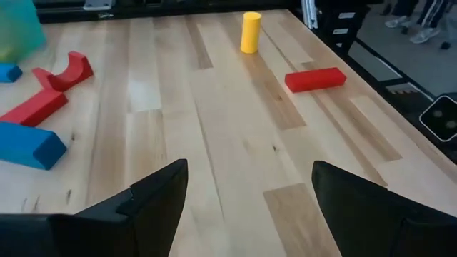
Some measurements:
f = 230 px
- Should the camera pan right to bring the red bar to the centre of the shot?
- yes
- Seen through the front of a slide of this image, which side holds the red bar, right or left?
- right
